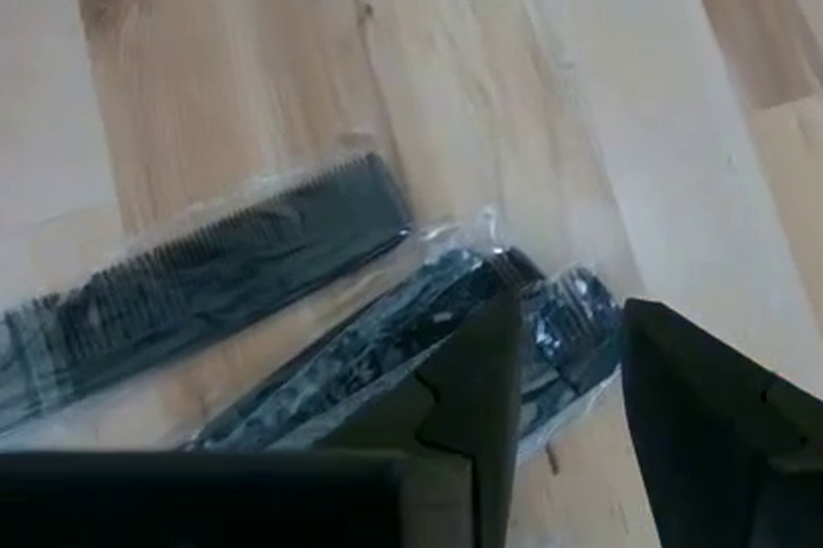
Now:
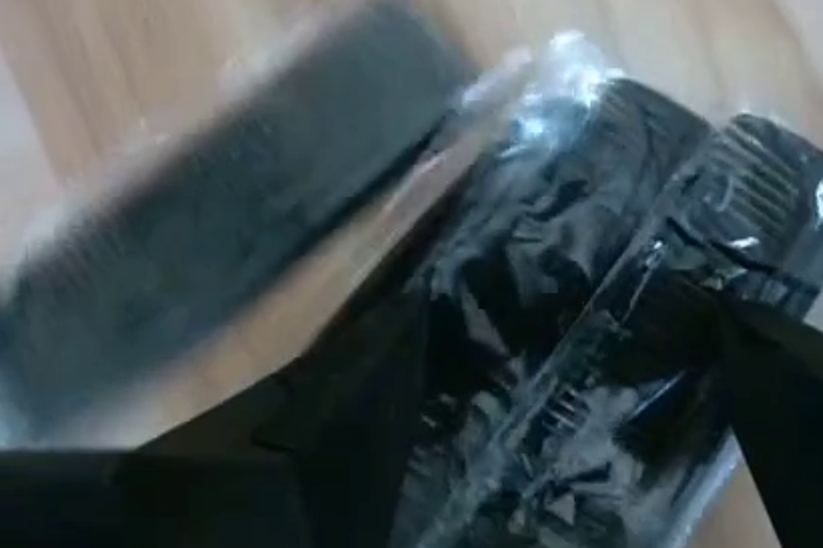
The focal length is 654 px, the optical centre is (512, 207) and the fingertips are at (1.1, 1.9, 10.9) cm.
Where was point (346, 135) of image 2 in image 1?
[326, 239]
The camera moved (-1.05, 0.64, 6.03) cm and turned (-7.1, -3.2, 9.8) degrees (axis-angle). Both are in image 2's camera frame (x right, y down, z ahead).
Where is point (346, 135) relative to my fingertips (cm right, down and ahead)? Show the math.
In image 1: (326, 239)
Lens distortion: small
With the camera's turn undone = (326, 239) rotated by (7.1, 3.2, -9.8) degrees = (366, 186)
Parallax in y = 186 - 135 = 51 px
Pixels from centre = 186 - 207 = -21 px
Depth = (focal length × move down - pixels from centre × move ahead) / parallax = (654 × 0.64 - (-21) × 6.03) / 51 = (418.56 - (-126.63)) / 51 = 545.19 / 51 = 10.7 cm
Right of the camera = (x - centre x) × depth / focal length = (346 - 512) × 10.7 / 654 = -2.7 cm
Down from the camera = (y - centre y) × depth / focal length = (135 - 207) × 10.7 / 654 = -1.2 cm
Offset = (right, down, depth) - fingertips = (-2.7, -1.2, 10.7) - (1.1, 1.9, 10.9) = (-3.8, -3.1, -0.2) cm
Would closing now pinch that exact spot? no
